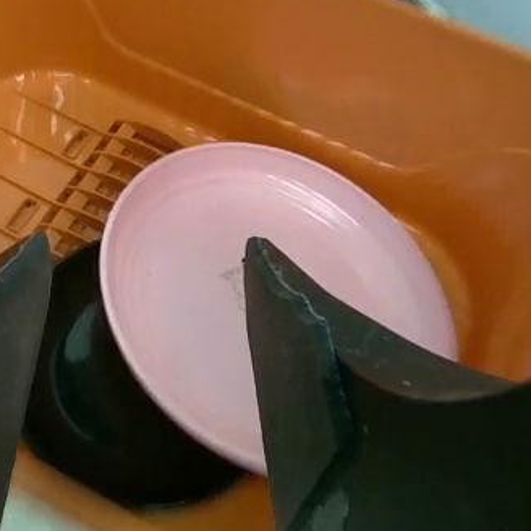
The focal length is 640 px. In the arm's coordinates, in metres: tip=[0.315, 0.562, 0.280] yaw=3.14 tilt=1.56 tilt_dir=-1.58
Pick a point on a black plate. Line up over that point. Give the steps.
Black plate: at (94, 424)
Going straight down, the gripper lands at: (123, 473)
Gap right in the image ≈ -0.016 m
Gap up in the image ≈ 0.021 m
Image right, in the arm's axes = (cos(yaw), sin(yaw)) = (cos(3.14), sin(3.14)) = (-1.000, 0.002)
Image up, in the arm's axes = (-sin(yaw), cos(yaw)) = (-0.002, -1.000)
Move = gap right × image right + gap up × image up = -0.016 × (-1.000, 0.002) + 0.021 × (-0.002, -1.000) = (0.016, -0.021) m
Goal = tip + move = (0.315, 0.562) + (0.016, -0.021) = (0.331, 0.541) m
Length of the move = √(0.016² + (-0.021)²) = 0.026 m
Lined up to begin with (within 0.02 m)? 0.026 ≥ 0.02, so no
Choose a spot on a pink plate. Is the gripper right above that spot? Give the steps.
Pink plate: at (180, 225)
Going straight down, the gripper lands at: (123, 473)
Gap right in the image ≈ 0.026 m
Gap up in the image ≈ 0.131 m
Image right, in the arm's axes = (cos(yaw), sin(yaw)) = (cos(3.14), sin(3.14)) = (-1.000, 0.002)
Image up, in the arm's axes = (-sin(yaw), cos(yaw)) = (-0.002, -1.000)
Move = gap right × image right + gap up × image up = 0.026 × (-1.000, 0.002) + 0.131 × (-0.002, -1.000) = (-0.026, -0.131) m
Goal = tip + move = (0.315, 0.562) + (-0.026, -0.131) = (0.289, 0.431) m
Length of the move = √((-0.026)² + (-0.131)²) = 0.134 m
Lined up (within 0.02 m)? 0.134 ≥ 0.02, so no
